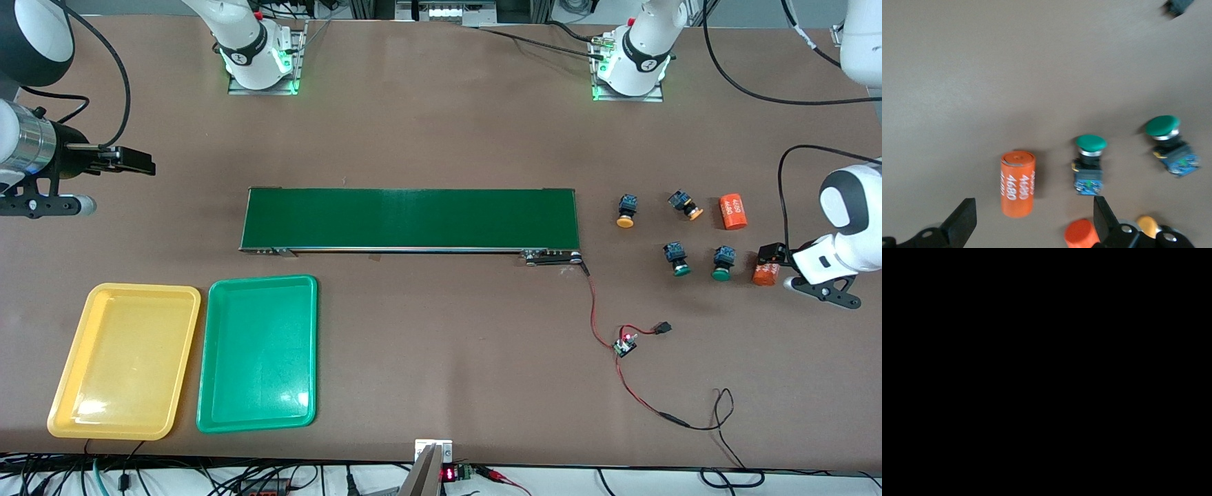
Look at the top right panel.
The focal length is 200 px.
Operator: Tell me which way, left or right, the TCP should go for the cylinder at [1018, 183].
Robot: left
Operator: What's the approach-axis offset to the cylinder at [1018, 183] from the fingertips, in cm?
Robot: 9.0
